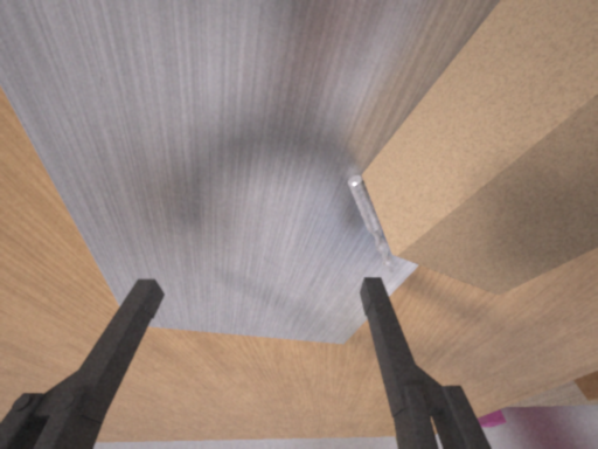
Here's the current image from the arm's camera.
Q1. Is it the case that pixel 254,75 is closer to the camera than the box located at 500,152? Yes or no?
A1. no

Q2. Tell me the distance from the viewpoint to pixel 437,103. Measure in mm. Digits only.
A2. 79

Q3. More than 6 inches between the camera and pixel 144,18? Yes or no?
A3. no

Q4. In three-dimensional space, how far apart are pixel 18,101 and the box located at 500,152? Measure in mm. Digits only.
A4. 157

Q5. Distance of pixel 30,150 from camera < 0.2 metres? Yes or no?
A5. yes

